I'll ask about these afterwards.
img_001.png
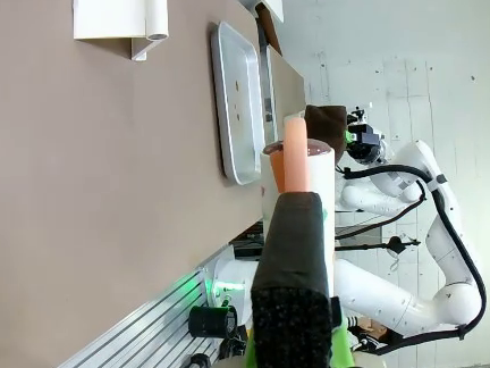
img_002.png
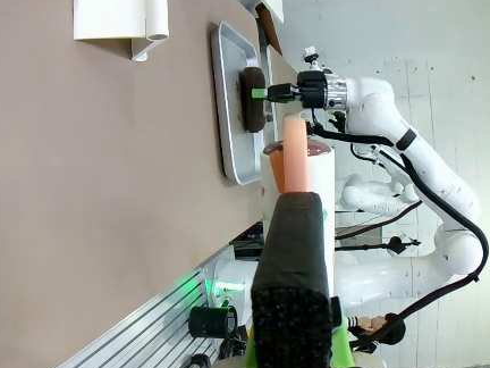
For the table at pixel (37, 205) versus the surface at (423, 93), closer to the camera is the table at pixel (37, 205).
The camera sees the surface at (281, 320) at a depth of 10 centimetres.
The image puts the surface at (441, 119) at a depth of 348 centimetres.
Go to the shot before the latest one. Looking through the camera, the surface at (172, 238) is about 63 centimetres away.
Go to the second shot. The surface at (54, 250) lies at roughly 38 centimetres from the camera.
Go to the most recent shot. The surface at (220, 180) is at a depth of 85 centimetres.
